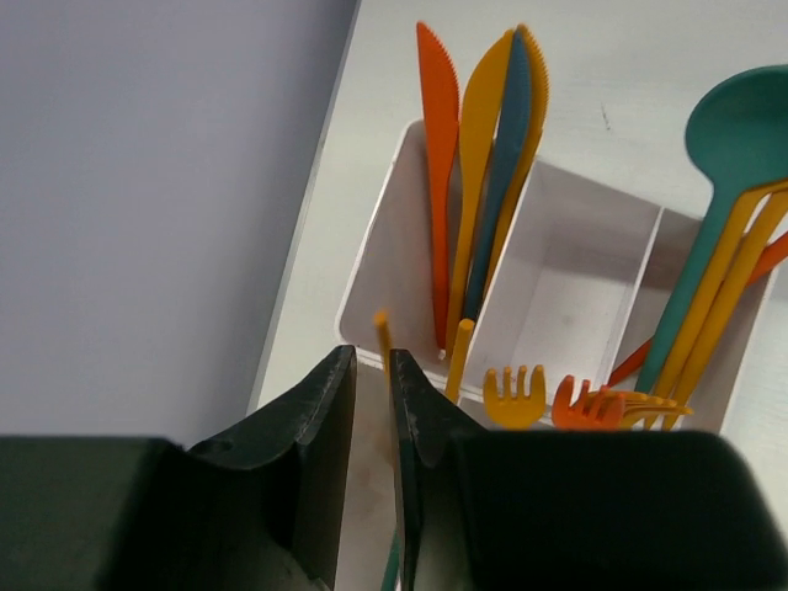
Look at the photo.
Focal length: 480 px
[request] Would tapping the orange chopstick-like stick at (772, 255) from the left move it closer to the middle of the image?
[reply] no
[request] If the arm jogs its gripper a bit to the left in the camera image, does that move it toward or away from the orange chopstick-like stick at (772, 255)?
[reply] away from
